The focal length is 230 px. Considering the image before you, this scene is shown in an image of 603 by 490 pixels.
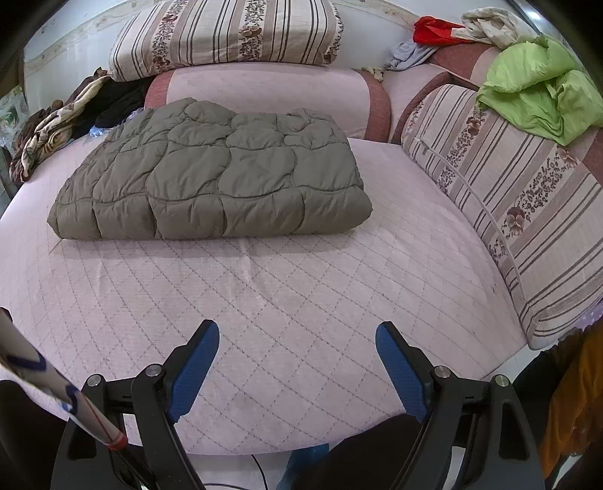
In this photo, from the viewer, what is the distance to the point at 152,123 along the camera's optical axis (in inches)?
12.19

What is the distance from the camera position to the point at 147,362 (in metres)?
0.194

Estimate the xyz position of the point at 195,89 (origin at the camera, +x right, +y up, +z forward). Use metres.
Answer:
(-0.292, 0.490, 0.483)

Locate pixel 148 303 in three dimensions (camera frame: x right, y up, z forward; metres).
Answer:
(-0.183, -0.052, 0.238)

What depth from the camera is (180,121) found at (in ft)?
0.985

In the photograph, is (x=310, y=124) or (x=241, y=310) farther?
(x=310, y=124)

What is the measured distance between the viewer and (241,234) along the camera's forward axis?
295mm

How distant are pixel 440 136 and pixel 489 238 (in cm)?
33.1

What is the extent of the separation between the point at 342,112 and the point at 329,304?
60.9 centimetres

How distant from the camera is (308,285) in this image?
11.55 inches

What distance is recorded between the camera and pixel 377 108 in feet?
2.000

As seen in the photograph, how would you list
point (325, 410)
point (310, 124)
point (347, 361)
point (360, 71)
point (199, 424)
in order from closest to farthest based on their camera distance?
point (199, 424) → point (325, 410) → point (347, 361) → point (310, 124) → point (360, 71)

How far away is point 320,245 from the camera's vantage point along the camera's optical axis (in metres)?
0.341

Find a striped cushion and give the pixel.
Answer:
(508,211)

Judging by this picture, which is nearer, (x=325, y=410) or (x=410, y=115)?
(x=325, y=410)

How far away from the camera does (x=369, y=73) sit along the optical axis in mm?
666

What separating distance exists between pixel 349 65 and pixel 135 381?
1.056 metres

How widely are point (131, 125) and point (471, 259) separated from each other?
0.740 metres
